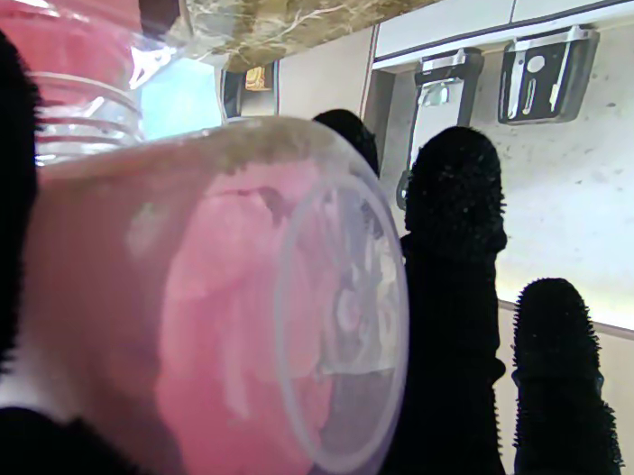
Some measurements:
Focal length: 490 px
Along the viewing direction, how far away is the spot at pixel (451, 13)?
About 63.3 centimeters from the camera.
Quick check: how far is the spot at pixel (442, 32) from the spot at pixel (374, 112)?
14.7 centimeters or so.
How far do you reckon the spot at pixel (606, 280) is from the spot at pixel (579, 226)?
The distance is about 5.9 centimeters.
